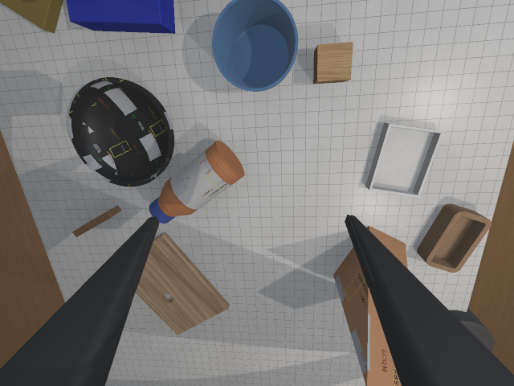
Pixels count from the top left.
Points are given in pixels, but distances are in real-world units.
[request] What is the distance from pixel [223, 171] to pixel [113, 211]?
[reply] 166 mm
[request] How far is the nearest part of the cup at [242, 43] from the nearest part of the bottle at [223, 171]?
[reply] 58 mm
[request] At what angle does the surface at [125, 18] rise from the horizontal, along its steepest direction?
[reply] 2 deg
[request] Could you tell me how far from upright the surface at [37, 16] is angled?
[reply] 90 deg
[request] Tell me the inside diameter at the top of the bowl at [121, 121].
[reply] 105 mm
